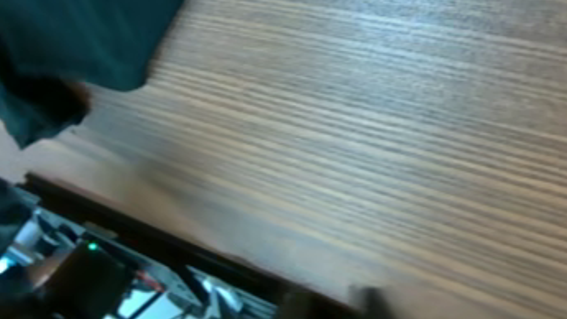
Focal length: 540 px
- How far do you reckon the point at <66, 115> is from the point at <541, 216> in cm?
- The straight-line distance between the point at <66, 115> and the point at <541, 216> is 29.0cm.
- How long would a straight line from the point at <359, 23> to the point at <308, 166> be in cm?
- The point at <308, 166> lies at a distance from the point at <359, 23> of about 10.3cm.
- For the log: distance between the point at <419, 91> and the point at <526, 17> in cm?
- distance from the point at <419, 91> to the point at <526, 17> is roughly 5.0cm
- Camera-wise, the point at <359, 23> or the point at <526, 17>, which is closer?
- Between the point at <359, 23> and the point at <526, 17>, the one closer to the camera is the point at <526, 17>.
- Work out how far the point at <541, 216> is from the camera's viewpoint. Report lengths in cm.
- From where the picture was taken, the point at <541, 216> is about 19.5cm away.
- What's the range from the camera to the point at <66, 115> in cm?
- The depth at the point at <66, 115> is 35.7cm.
